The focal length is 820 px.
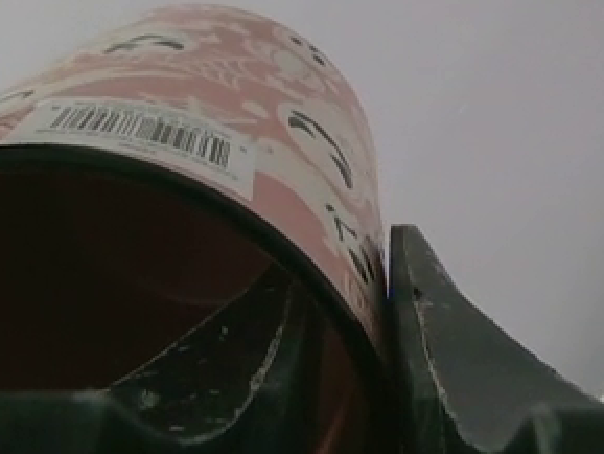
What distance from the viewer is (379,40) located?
31.99 inches

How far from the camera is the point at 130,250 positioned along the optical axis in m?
0.175

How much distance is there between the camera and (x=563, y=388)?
80 mm

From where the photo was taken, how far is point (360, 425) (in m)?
0.114

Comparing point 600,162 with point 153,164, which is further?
point 600,162

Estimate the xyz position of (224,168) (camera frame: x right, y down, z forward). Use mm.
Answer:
(-10, -7, 104)

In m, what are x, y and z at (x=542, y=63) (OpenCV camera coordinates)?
(0.251, -0.170, 0.825)

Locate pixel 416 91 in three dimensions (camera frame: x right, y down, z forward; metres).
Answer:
(0.117, -0.138, 0.819)

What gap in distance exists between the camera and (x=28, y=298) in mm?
158

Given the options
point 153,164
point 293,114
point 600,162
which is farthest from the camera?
point 600,162

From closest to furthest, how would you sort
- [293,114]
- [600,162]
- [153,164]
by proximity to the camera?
[153,164] < [293,114] < [600,162]

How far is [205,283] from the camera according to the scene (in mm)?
179

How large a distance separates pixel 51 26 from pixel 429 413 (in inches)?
31.02

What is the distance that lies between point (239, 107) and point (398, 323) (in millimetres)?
41

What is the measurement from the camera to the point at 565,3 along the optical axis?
0.823 meters

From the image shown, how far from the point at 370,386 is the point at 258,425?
42mm

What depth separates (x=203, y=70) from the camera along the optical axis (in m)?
0.132

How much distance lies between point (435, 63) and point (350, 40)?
0.298 feet

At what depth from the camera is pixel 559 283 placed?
840 millimetres

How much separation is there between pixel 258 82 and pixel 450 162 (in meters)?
0.708

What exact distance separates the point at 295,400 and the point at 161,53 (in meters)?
0.071
